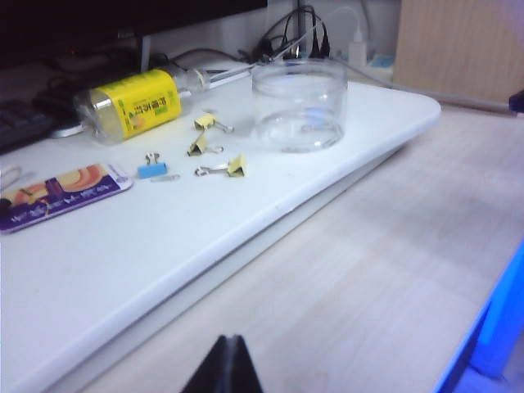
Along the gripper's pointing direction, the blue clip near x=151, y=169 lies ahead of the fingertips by 26.4 centimeters.
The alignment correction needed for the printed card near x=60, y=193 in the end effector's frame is 18.3 centimeters to the left and 8.3 centimeters down.
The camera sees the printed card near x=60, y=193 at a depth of 34.1 centimeters.
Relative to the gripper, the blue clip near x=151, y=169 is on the left.
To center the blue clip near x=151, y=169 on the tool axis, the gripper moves 10.7 centimeters to the left and 7.3 centimeters down.
